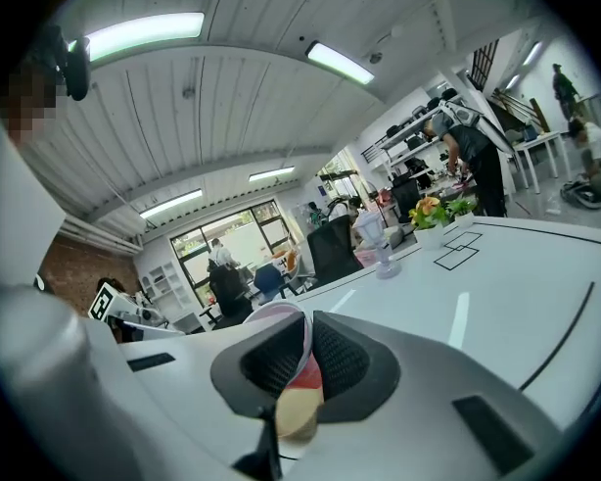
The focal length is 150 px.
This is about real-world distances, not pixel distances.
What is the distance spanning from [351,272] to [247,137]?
265.3 centimetres

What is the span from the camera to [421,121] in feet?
5.635

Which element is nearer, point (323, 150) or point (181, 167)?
point (181, 167)

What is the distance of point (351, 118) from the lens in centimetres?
270.7

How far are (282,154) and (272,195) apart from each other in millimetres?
1783

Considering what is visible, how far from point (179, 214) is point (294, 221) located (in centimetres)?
323.7

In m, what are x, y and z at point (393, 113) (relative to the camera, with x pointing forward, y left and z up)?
(2.590, -2.302, 3.179)

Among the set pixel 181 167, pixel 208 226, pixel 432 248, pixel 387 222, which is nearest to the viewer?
pixel 432 248

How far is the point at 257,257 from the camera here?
165.29 inches

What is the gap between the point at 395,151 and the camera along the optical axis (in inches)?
110.23

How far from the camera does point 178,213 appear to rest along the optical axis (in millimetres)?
3142

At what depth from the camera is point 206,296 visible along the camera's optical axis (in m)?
3.398

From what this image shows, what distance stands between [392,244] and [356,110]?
9.622 ft

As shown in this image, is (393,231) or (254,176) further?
(254,176)

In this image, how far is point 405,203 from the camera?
2.233 meters

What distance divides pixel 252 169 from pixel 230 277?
246.6 cm

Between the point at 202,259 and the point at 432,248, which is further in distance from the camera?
the point at 202,259

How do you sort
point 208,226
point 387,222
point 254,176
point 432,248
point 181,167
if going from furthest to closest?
point 208,226 > point 387,222 > point 254,176 > point 181,167 > point 432,248

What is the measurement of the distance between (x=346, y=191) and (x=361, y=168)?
87.0cm

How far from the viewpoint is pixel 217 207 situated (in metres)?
3.858

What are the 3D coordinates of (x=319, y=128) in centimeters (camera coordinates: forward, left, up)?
(276.2, -40.4, 244.7)

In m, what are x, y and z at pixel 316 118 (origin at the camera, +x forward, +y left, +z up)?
(2.382, -0.301, 2.391)

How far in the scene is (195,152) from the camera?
1.846 meters
